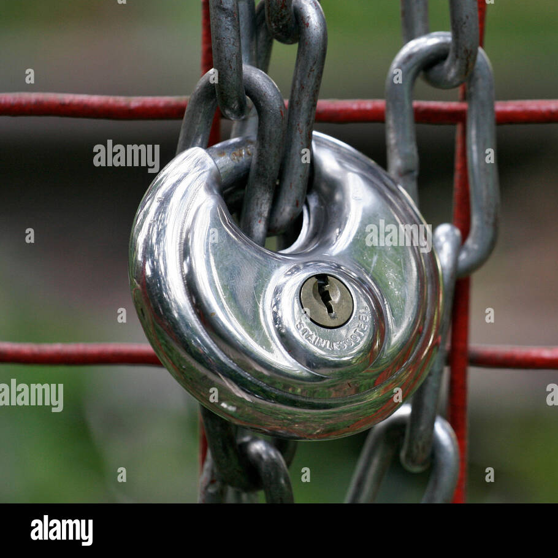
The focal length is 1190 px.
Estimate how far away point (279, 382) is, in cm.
24.7
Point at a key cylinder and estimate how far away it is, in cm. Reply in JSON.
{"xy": [326, 300], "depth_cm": 25.3}
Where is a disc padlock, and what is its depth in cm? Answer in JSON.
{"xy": [286, 300], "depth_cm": 25.0}
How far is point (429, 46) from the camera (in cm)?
30.1
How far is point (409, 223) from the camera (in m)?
0.274
